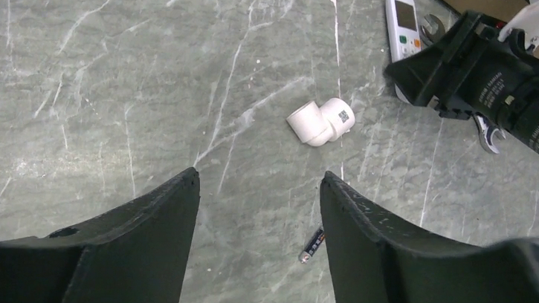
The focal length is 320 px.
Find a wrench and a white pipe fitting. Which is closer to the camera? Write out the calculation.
Wrench: pixel (434, 31), depth ≈ 44.5 cm
White pipe fitting: pixel (320, 124), depth ≈ 31.7 cm
Depths: 31.7 < 44.5
Answer: white pipe fitting
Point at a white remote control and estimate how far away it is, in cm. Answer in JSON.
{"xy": [406, 46], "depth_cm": 39.1}
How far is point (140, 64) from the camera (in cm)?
28.8
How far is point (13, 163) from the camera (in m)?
0.242
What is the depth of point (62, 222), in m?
0.251
